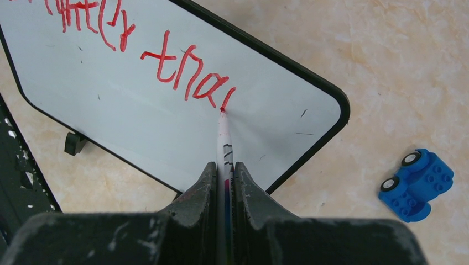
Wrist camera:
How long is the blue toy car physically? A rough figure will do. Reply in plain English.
Tip to tip, the blue toy car measures about 4 in.

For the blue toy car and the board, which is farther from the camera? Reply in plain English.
Of the blue toy car and the board, the one farther from the camera is the blue toy car.

